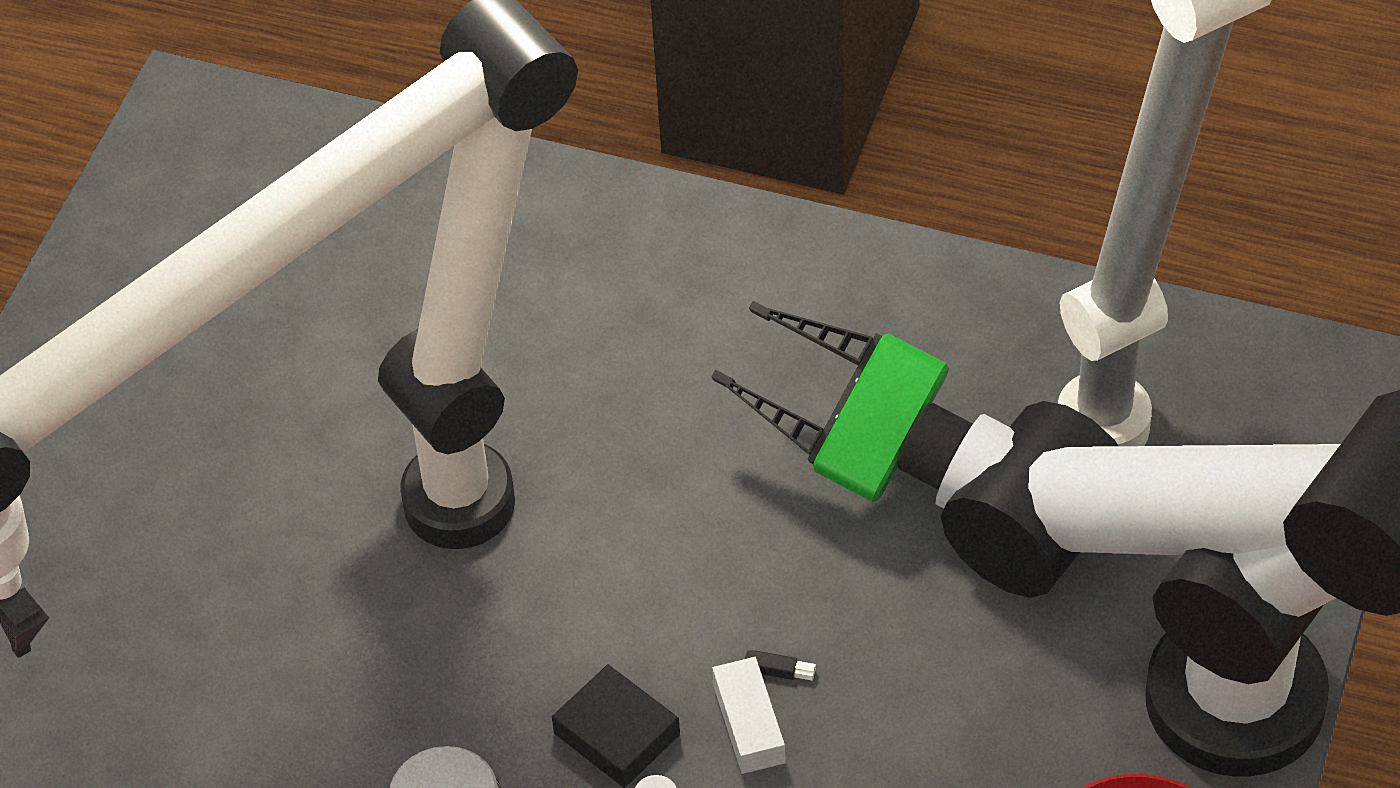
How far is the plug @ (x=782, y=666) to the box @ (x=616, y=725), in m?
~0.15 m

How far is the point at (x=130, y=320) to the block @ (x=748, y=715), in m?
~0.60 m

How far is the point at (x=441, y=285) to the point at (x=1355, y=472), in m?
~0.72 m

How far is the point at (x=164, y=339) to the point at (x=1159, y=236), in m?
~0.76 m

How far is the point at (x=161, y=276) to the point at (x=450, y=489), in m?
~0.44 m

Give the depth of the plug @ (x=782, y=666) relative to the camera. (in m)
Maybe 2.74 m.

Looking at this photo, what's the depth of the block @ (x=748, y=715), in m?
Somewhere near 2.70 m.

